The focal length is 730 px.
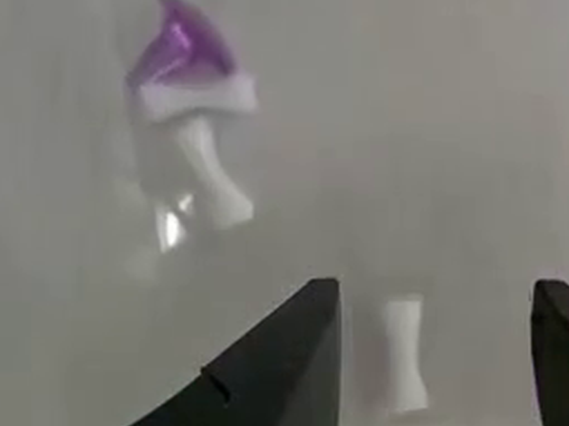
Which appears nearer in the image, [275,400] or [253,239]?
[275,400]

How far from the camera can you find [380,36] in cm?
16.6

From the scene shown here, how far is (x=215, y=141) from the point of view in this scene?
0.164 metres

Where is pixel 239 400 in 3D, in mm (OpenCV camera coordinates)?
(-4, 18, 71)

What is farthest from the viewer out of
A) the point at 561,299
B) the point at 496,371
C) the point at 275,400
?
the point at 496,371

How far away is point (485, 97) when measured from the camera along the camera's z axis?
0.164 metres

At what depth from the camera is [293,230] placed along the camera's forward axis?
0.536 feet

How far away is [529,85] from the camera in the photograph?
164 millimetres

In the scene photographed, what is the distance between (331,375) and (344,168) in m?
0.077

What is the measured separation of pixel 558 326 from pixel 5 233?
0.395 feet

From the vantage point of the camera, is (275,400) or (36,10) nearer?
(275,400)

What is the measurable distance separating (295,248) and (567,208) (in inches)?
2.51

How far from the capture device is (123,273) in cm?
16.3

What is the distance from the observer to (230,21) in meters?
0.166

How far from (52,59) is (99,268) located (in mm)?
47

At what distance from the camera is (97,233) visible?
0.538 feet

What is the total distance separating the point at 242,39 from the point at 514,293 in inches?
3.33

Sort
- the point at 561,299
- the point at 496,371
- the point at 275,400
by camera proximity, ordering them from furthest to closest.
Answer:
the point at 496,371
the point at 561,299
the point at 275,400

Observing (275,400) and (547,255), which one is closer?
(275,400)

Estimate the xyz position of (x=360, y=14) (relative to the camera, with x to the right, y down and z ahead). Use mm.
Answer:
(18, -46, 166)

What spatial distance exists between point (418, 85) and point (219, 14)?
0.048m

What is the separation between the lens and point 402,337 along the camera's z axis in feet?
0.530

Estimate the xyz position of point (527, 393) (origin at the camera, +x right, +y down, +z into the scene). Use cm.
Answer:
(5.5, 4.1, 16.1)
